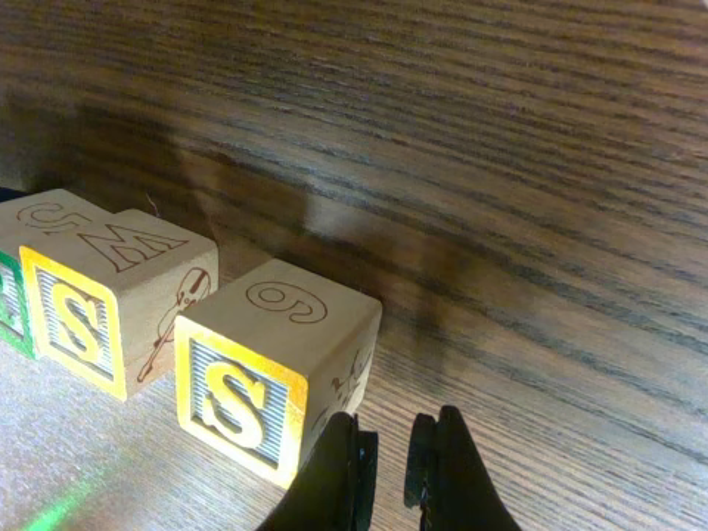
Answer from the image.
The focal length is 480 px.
Say the depth of point <527, 139>. [centimetres]
Answer:
7.8
hey which is further back, point <667, 129> or point <132, 291>
Answer:
point <132, 291>
How far do you reckon point <490, 92> is from point <527, 139> (centimetres)?
Answer:
1.0
Work out how far point <6, 359> is from point <344, 447>. [centimetres]
Answer:
19.6
Checking: how far is point <440, 108> from my camera right now (centimetres)?
Answer:
8.3
